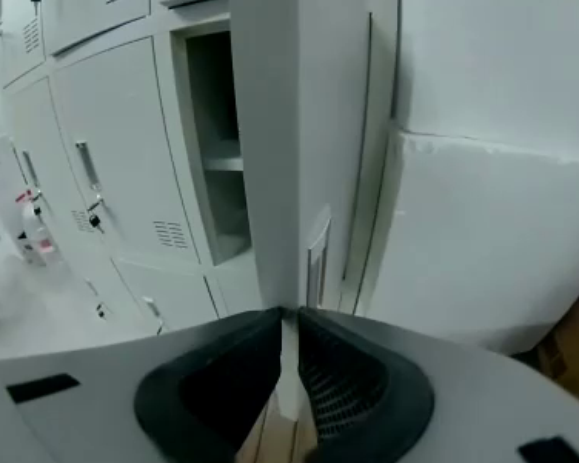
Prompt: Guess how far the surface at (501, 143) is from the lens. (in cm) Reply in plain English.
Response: In camera coordinates, the surface at (501, 143) has a depth of 19.6 centimetres.

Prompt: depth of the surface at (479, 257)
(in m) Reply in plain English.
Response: In this image, the depth of the surface at (479, 257) is roughly 0.279 metres.

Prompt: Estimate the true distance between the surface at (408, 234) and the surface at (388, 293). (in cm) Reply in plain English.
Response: The direct distance between the surface at (408, 234) and the surface at (388, 293) works out to 11.4 centimetres.

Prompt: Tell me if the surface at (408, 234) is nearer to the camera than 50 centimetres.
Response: yep

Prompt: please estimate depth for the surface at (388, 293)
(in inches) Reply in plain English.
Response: The surface at (388, 293) lies at roughly 13.5 inches from the camera.

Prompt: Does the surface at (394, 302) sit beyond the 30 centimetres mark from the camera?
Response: yep

